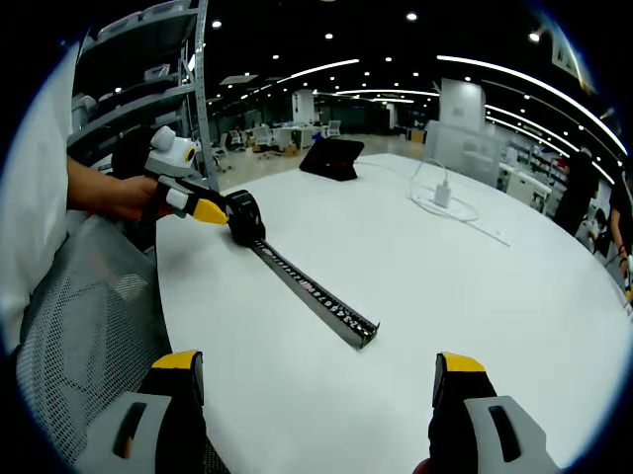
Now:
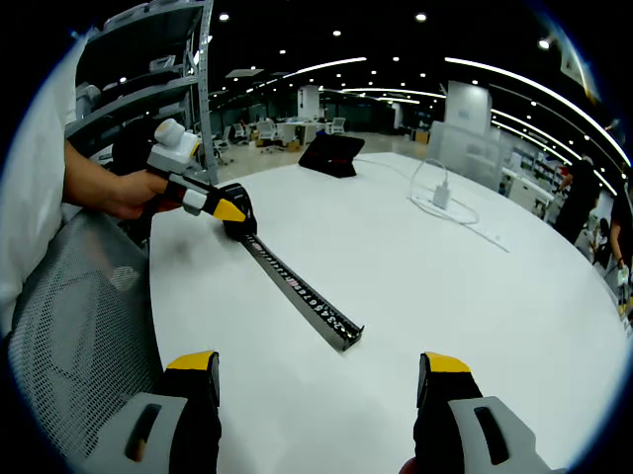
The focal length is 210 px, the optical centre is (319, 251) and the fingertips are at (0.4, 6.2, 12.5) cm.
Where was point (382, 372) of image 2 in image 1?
[398, 368]
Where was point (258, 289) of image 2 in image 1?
[270, 292]
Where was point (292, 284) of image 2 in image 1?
[306, 287]
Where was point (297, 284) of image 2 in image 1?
[310, 287]
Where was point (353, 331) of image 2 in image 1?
[369, 329]
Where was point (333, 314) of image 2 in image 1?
[349, 314]
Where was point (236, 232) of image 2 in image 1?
[245, 238]
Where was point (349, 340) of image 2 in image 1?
[366, 337]
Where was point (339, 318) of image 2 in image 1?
[355, 317]
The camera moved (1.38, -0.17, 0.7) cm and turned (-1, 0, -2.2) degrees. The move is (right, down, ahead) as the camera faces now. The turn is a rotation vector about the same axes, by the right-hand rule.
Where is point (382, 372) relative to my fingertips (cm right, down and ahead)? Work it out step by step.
Same point in image 1: (398, 368)
Lens distortion: too large to triangulate
Estimated depth ~ 16.7 cm
Right of the camera ~ 5.9 cm
Down from the camera ~ 11.4 cm
Offset = (right, down, depth) - fingertips = (5.9, 11.4, 16.7) - (0.4, 6.2, 12.5) = (5.5, 5.2, 4.2) cm
Between the fingers? no
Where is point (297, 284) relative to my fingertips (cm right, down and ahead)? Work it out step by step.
Same point in image 1: (310, 287)
Lens distortion: small
Corrected for the turn = (310, 287) rotated by (1, 0, 2.2) degrees = (309, 283)
Parallax in x = 309 - 297 = 12 px
Pixels from centre = 309 - 319 = -10 px
Depth = (focal length * move right - pixels from centre * move ahead) / parallax = (210 * 1.38 - (-10) * 0.7) / 12 = (289.8 - (-7)) / 12 = 296.8 / 12 = 24.7 cm
Right of the camera = (x - centre x) * depth / focal length = (297 - 319) * 24.7 / 210 = -2.6 cm
Down from the camera = (y - centre y) * depth / focal length = (284 - 251) * 24.7 / 210 = 3.9 cm
Offset = (right, down, depth) - fingertips = (-2.6, 3.9, 24.7) - (0.4, 6.2, 12.5) = (-3.0, -2.3, 12.2) cm
Between the fingers? no
